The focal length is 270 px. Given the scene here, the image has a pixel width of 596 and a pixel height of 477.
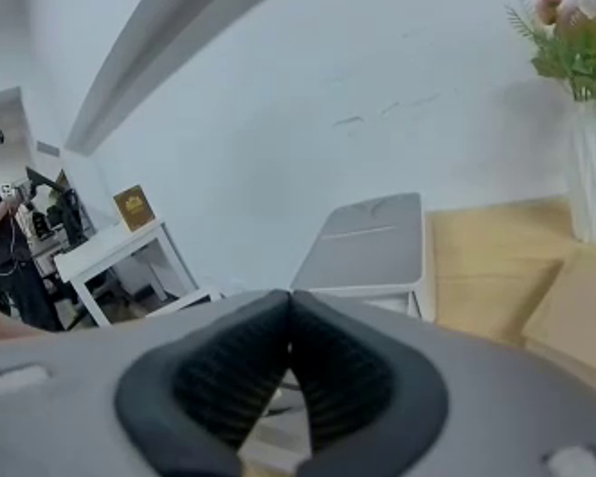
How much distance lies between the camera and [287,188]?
80.7 cm

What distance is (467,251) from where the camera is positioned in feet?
1.495

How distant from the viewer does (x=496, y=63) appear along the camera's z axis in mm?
355

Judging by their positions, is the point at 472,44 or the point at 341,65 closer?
the point at 472,44

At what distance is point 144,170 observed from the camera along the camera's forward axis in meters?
1.336

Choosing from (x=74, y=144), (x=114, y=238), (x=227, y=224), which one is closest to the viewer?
(x=227, y=224)

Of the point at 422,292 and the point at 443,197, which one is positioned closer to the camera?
the point at 422,292

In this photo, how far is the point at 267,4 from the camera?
493 mm

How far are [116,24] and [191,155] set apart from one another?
566 mm

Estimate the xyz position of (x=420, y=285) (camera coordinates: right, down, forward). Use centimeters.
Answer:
(15.3, 6.4, 34.1)

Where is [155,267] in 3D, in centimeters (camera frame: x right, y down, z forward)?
(-117.4, 28.7, 218.0)

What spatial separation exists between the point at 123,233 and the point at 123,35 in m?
1.299

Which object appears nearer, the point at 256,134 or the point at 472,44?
the point at 472,44

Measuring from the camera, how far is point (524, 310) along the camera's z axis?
1.029 feet

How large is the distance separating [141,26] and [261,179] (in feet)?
2.201

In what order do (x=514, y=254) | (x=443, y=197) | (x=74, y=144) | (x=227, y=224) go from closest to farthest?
(x=514, y=254) < (x=443, y=197) < (x=227, y=224) < (x=74, y=144)

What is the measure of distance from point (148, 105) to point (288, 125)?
774mm

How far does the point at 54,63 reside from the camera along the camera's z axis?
3.754ft

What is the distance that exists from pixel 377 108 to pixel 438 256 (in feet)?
1.071

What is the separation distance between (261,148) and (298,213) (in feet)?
0.750

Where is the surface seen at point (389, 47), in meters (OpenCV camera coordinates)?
(0.191, -0.367, 0.432)

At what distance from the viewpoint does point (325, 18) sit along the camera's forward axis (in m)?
0.455

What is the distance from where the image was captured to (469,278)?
0.408 m
